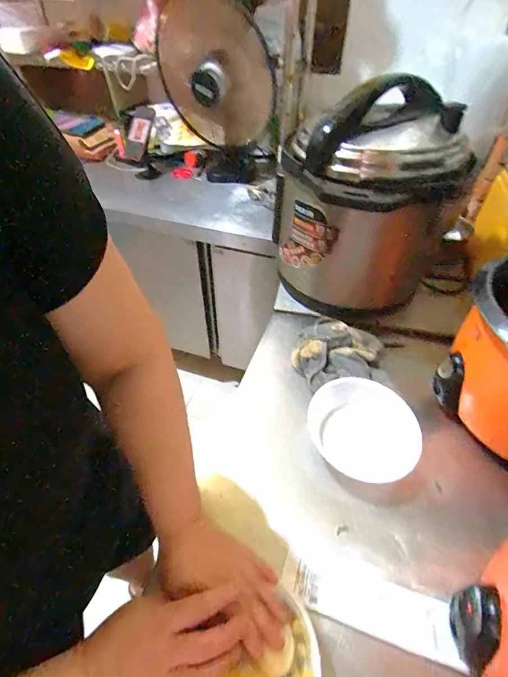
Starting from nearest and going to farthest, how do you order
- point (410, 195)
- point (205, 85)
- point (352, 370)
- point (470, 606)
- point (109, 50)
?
point (470, 606) < point (410, 195) < point (352, 370) < point (205, 85) < point (109, 50)

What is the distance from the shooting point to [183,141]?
1.279 m

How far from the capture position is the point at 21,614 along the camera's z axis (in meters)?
0.308

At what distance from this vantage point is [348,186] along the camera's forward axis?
54.0 cm

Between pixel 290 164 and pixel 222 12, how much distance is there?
724 millimetres

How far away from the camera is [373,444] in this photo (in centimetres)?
50.4

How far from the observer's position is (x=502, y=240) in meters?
0.723

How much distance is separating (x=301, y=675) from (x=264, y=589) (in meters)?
0.077

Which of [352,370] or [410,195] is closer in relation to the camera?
[410,195]

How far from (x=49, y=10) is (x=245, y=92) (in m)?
0.907

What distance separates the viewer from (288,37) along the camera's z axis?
1032 millimetres

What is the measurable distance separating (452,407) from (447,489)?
0.433 ft

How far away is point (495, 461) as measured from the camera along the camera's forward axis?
0.531 metres

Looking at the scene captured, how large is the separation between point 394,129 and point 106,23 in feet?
4.276

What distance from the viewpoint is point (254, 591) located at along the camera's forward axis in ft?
1.151

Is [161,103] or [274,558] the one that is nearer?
[274,558]

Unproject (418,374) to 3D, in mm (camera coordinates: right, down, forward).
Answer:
(304, 67, 636)

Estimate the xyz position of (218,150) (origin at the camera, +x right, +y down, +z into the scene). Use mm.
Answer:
(-121, -643, 1167)

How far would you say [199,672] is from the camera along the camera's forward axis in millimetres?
290

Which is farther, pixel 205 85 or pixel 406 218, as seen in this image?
pixel 205 85

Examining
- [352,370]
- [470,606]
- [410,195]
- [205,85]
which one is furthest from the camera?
[205,85]

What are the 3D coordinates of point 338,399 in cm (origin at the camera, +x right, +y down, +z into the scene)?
(13.6, 9.9, 55.4)

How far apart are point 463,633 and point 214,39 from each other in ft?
4.657
